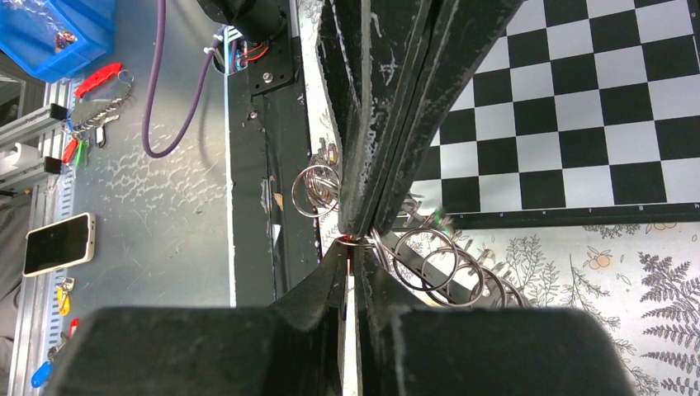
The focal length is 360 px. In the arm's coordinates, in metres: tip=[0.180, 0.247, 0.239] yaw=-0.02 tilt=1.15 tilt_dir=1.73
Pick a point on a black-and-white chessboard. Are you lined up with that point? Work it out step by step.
Black-and-white chessboard: pixel (565, 148)
Going straight down, the gripper lands at: (440, 271)
Error right in the picture ≈ 0.119 m
Error up in the picture ≈ 0.104 m
Picture right, in the arm's axes = (cos(yaw), sin(yaw)) = (cos(-0.02), sin(-0.02)) = (1.000, -0.020)
Picture up, in the arm's axes = (-sin(yaw), cos(yaw)) = (0.020, 1.000)
Move = error right * picture right + error up * picture up = 0.119 * (1.000, -0.020) + 0.104 * (0.020, 1.000) = (0.121, 0.102) m
Target = tip + move = (0.180, 0.247) + (0.121, 0.102) = (0.301, 0.349) m
Distance to move = sqrt(0.121^2 + 0.102^2) = 0.158 m
Lined up (within 0.02 m)? 0.158 >= 0.02, so no
